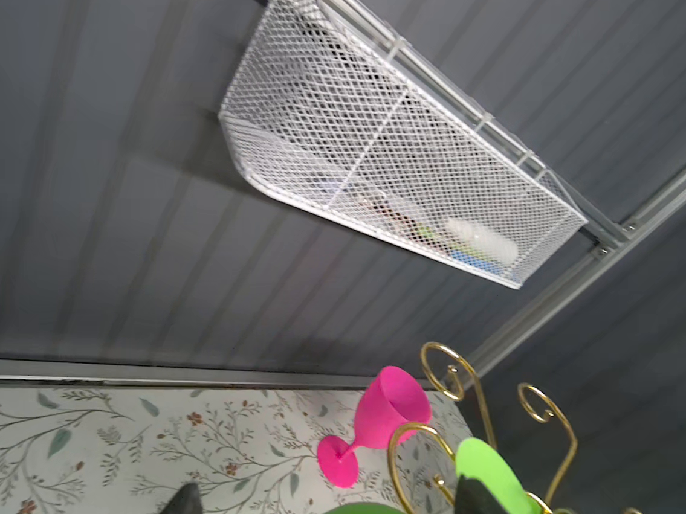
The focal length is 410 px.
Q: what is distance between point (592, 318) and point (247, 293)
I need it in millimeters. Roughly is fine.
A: 681
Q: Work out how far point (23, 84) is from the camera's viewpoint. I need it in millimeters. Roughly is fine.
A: 293
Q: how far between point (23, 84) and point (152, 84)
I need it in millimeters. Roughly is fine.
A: 88
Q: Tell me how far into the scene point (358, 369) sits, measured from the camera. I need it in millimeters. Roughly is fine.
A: 795
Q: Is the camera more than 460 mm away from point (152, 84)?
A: No.
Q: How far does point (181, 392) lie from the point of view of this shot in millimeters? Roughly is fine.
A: 529
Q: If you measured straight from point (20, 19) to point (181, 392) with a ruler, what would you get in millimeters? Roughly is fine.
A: 411
